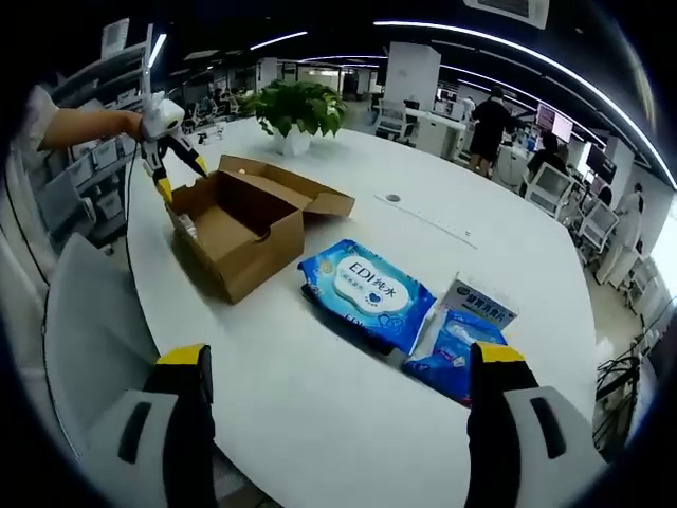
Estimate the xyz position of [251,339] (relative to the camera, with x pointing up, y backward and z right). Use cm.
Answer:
(-11.7, -26.1, -11.6)

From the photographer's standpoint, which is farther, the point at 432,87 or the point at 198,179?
the point at 432,87

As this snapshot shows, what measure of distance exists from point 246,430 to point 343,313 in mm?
188

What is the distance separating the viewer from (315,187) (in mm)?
499

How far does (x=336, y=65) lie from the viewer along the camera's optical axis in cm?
459.1

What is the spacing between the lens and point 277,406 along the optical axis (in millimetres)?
200

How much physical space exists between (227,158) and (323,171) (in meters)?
0.299

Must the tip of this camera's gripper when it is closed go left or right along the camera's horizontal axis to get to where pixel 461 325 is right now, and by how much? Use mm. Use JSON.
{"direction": "right", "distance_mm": 137}

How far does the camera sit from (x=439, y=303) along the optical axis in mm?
321

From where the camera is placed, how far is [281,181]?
0.549 metres

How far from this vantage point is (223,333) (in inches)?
10.24

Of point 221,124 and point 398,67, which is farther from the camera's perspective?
point 398,67

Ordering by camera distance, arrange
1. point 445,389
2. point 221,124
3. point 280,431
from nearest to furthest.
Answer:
point 280,431, point 445,389, point 221,124

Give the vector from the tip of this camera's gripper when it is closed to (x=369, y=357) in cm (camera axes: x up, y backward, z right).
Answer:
(-7.9, -12.9, 2.7)

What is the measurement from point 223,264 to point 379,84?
623.6 centimetres

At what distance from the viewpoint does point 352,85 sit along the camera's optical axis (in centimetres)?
485.9

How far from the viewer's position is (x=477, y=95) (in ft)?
12.487

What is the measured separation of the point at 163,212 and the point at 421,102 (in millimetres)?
5666

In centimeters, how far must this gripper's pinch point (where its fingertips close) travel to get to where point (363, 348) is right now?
15.6

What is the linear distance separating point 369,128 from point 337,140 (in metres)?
3.516

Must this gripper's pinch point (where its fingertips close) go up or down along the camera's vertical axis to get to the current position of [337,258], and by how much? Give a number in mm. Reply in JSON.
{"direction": "up", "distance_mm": 43}

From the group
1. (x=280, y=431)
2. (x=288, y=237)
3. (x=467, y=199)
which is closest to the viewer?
(x=280, y=431)

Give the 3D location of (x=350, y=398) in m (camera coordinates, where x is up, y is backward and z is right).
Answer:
(-0.170, -0.216, 0.013)

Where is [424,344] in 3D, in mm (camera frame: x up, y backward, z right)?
(-113, -237, 103)

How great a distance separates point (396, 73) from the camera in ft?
13.350

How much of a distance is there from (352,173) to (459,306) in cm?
51.8

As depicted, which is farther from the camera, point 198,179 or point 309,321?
point 198,179
